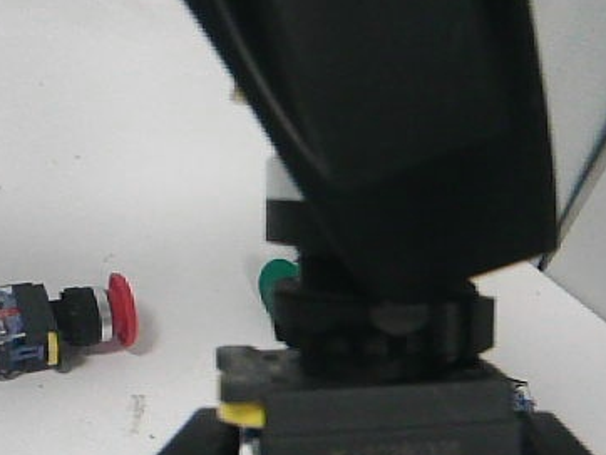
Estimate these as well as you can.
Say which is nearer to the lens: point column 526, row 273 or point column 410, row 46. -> Going with point column 410, row 46.
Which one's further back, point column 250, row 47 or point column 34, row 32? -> Point column 34, row 32 is further.
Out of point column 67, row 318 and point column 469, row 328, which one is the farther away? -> That would be point column 67, row 318.
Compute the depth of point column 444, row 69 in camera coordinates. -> About 92 mm.
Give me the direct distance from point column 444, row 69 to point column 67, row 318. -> Best guess: 357 mm.
